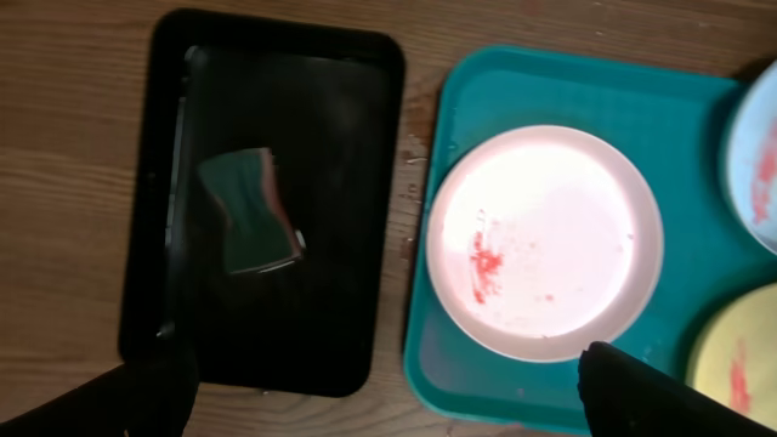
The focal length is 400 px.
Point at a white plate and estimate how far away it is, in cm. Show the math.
Location: (546, 232)
Edges: (426, 243), (662, 243)
Span in the image = 662 − 426 = 236 px
Physical span ≈ 18.8 cm
Distance = focal length × physical span ÷ span in the image = 400 × 18.8 ÷ 236 = 31.9 cm
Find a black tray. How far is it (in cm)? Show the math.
Location: (287, 86)
Edges: (137, 188), (385, 217)
Span in the image = √((385 − 137)² + (217 − 188)²) = 250 px
Physical span ≈ 18.6 cm
Distance = focal length × physical span ÷ span in the image = 400 × 18.6 ÷ 250 = 29.8 cm
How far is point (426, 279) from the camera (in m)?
0.322
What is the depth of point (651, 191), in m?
0.330
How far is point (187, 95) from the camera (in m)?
0.319
